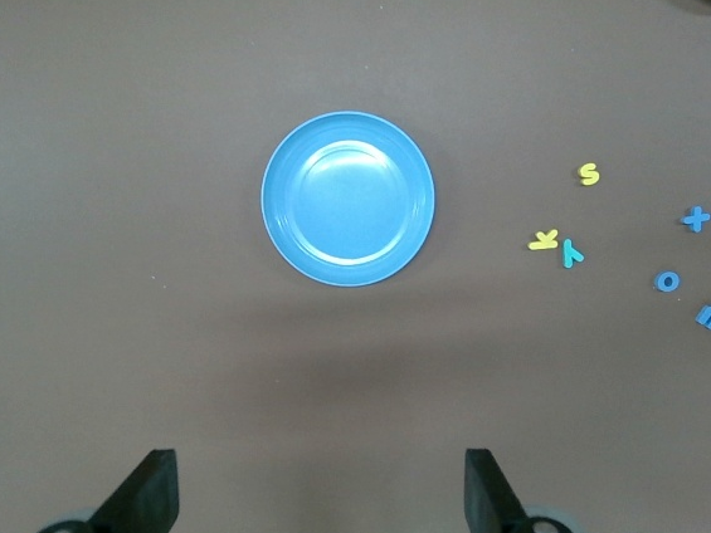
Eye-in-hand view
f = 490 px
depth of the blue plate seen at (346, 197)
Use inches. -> about 22.6 inches
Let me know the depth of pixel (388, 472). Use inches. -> about 25.1 inches
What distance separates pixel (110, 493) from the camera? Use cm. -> about 65.6 centimeters
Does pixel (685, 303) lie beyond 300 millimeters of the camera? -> yes
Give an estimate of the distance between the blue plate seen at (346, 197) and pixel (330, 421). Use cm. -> about 28.8 centimeters
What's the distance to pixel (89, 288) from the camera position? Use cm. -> about 60.9 centimeters
